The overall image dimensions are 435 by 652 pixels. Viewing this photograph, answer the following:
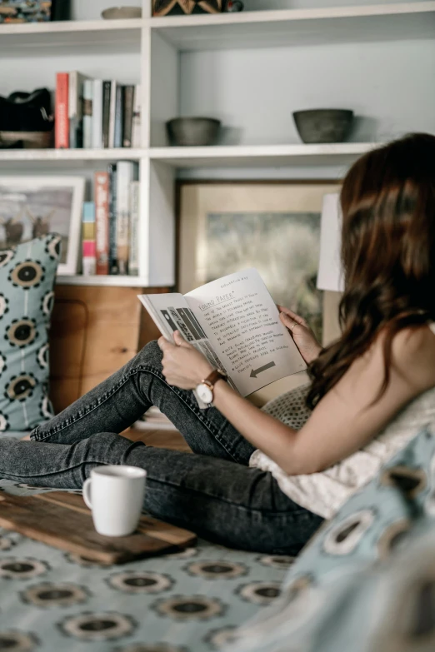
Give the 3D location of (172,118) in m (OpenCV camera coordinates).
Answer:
(-0.12, -0.57, 1.97)

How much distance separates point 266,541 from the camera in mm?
1043

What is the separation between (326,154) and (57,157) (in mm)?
724

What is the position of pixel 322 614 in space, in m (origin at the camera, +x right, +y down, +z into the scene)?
(0.08, 0.22, 0.56)

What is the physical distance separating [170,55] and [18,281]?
2.57 feet

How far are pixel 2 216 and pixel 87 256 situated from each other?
342mm

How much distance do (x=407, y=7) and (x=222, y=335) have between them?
3.34 ft

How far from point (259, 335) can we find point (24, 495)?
1.63 feet

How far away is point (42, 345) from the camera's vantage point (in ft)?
5.94

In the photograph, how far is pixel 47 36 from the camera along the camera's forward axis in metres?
1.98

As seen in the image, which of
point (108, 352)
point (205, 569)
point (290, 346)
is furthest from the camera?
point (108, 352)

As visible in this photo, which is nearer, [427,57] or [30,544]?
[30,544]

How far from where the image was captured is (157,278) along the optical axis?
6.57ft

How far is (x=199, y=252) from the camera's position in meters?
2.13

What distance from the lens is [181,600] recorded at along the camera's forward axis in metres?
0.84

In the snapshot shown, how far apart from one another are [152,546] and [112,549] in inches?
2.2

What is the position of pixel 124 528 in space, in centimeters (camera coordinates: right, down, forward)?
(-13, 28, 100)

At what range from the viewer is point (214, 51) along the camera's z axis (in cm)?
208

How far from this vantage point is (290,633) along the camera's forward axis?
567 mm

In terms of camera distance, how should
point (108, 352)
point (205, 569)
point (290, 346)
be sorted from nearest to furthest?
point (205, 569) → point (290, 346) → point (108, 352)

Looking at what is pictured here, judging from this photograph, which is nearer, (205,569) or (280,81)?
(205,569)

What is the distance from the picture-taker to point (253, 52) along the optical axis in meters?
2.07

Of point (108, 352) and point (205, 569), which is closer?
point (205, 569)
